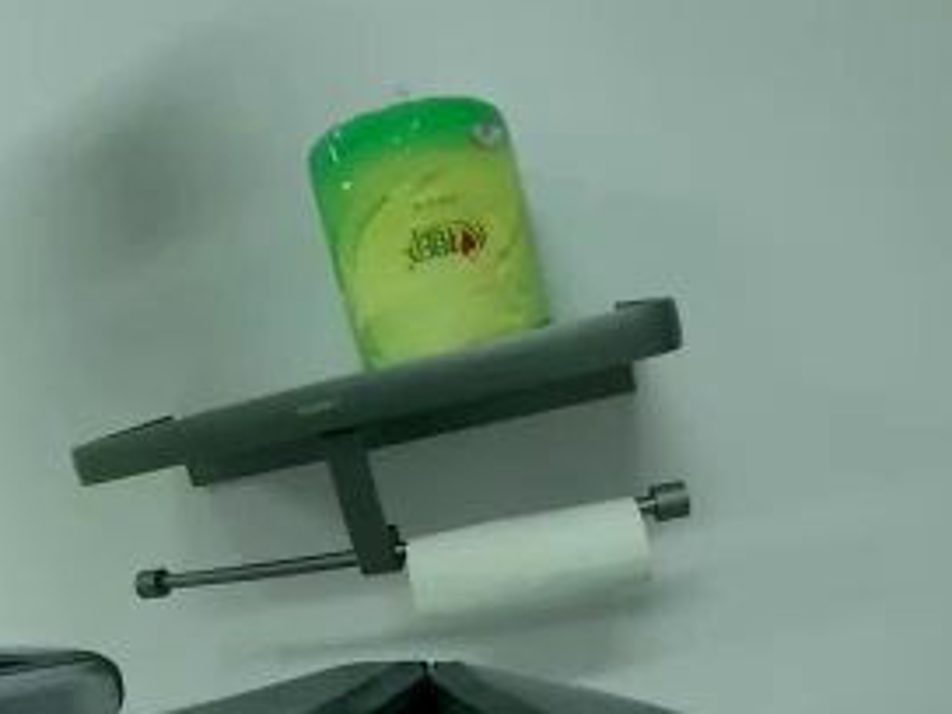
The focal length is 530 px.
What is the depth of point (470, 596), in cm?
22.2
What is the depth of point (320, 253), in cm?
29.9
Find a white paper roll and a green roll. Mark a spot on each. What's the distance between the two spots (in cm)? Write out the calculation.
White paper roll: pixel (551, 558), depth: about 21.6 cm
Green roll: pixel (418, 187), depth: about 19.6 cm
Offset in the image plane: about 16.0 cm
Depth offset = 21.6 - 19.6 = 2.0 cm
Straight-line distance = sqrt(offset in the image plane^2 + depth offset^2) = sqrt(16.0^2 + 2.0^2) = 16.1 cm
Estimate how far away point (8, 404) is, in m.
0.351
